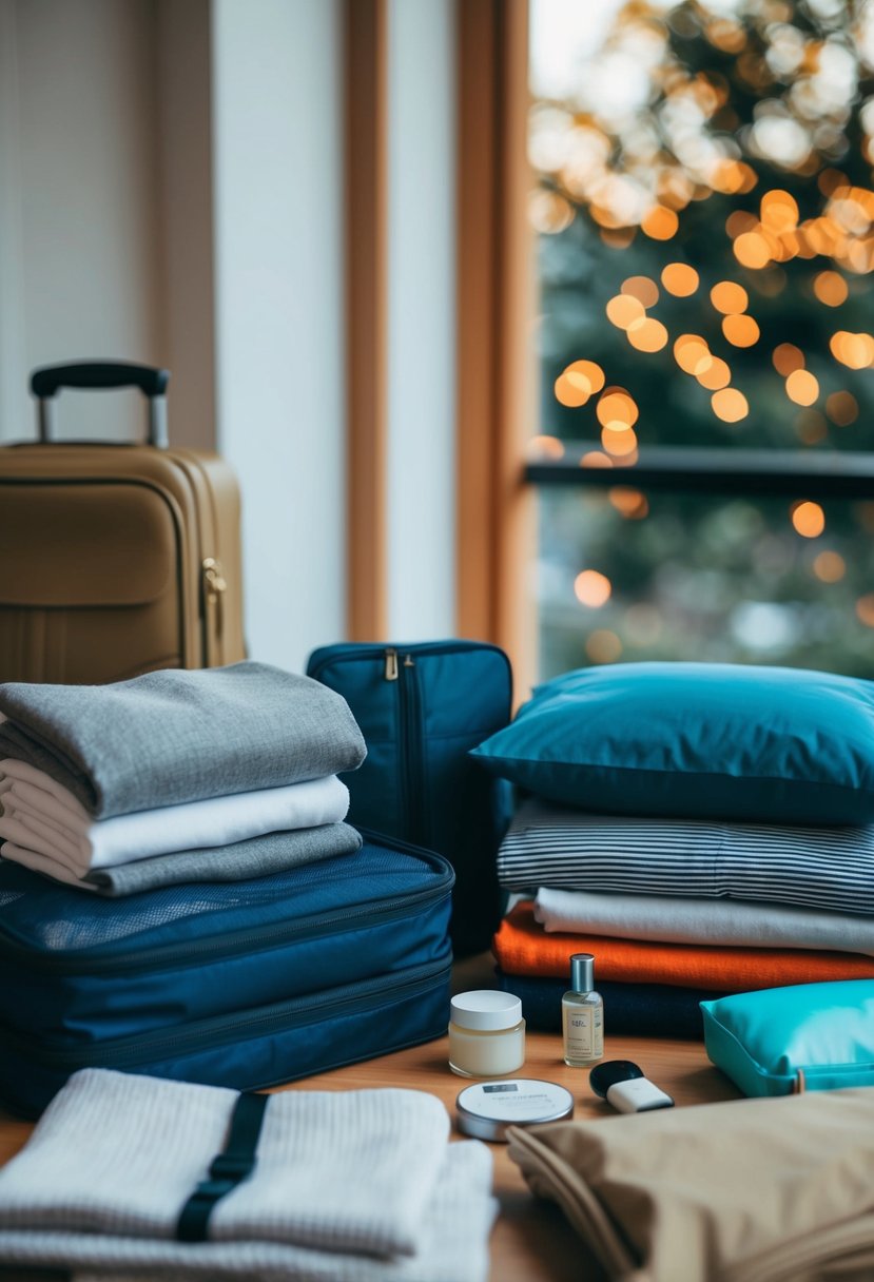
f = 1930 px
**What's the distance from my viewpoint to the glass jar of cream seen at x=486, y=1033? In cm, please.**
132.6 centimeters

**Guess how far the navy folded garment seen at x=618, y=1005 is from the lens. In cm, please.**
139.7 centimeters

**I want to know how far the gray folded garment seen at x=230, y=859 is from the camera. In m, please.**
1.321 meters

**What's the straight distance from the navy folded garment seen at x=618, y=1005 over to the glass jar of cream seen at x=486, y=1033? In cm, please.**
12.0 centimeters

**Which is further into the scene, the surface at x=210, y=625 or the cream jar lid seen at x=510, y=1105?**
the surface at x=210, y=625

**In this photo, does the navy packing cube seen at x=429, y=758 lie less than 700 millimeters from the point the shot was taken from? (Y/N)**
N

